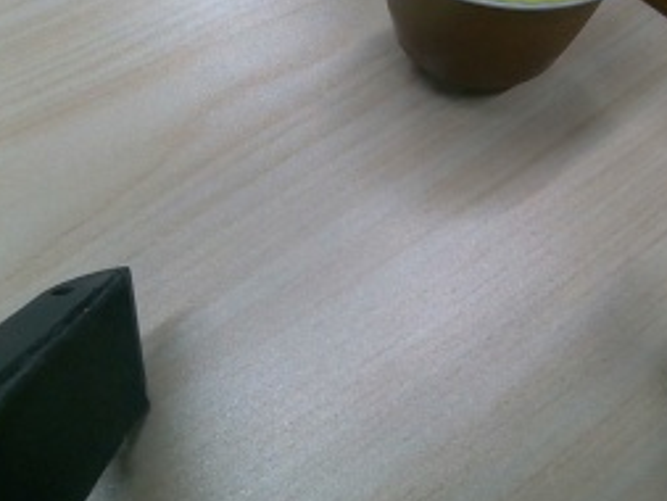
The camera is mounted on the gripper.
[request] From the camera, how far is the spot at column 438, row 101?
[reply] 13.1cm
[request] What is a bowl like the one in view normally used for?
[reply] It is normally used for holding food or liquid.
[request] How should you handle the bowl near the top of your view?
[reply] Grip it gently and keep it level so that anything inside doesn't spill.
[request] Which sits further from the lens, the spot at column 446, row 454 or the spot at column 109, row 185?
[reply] The spot at column 109, row 185
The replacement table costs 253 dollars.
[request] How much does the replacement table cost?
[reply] 253 dollars
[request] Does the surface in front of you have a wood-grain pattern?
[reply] Yes, the pale surface has a wood-grain pattern.
